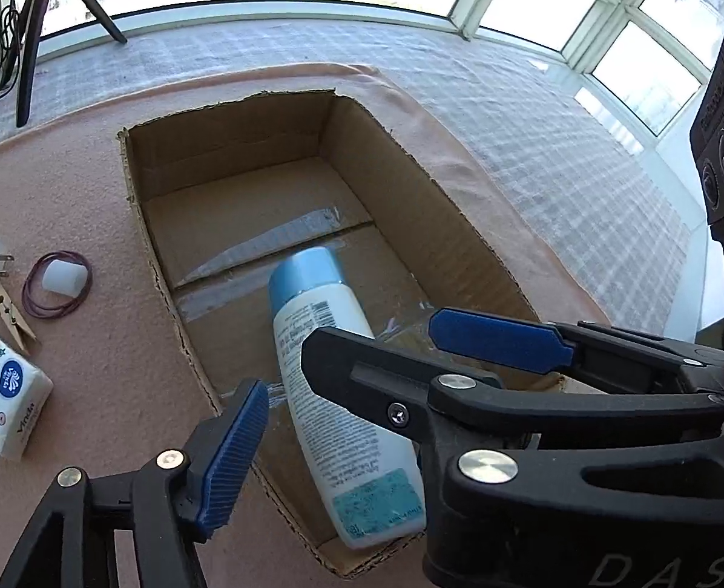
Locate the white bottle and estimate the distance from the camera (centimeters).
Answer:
[333,443], 13.9 centimeters

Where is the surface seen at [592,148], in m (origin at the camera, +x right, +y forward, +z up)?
(0.457, 0.596, 0.287)

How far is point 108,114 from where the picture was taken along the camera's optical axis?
0.851 ft

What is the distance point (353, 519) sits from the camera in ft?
0.409

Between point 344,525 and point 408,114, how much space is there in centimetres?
40.3

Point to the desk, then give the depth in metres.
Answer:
(109,418), 0.160 metres

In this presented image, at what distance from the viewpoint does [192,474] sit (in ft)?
0.223

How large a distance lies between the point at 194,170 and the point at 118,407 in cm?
16.5

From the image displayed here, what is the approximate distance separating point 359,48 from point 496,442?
56.9cm

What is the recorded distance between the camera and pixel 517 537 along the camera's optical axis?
1.54 inches

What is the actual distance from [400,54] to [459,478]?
0.616 metres

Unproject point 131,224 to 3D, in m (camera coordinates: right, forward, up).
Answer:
(-0.159, 0.218, 0.047)

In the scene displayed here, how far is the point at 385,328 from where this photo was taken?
0.237m

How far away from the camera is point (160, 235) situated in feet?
0.710

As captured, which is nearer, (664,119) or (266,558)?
(266,558)

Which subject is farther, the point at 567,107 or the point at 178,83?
the point at 567,107

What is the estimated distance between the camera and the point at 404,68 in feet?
1.554

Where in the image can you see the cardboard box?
(163, 261)

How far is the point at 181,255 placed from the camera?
0.707ft

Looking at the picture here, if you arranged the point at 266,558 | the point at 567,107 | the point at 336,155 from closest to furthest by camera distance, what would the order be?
the point at 266,558 → the point at 336,155 → the point at 567,107
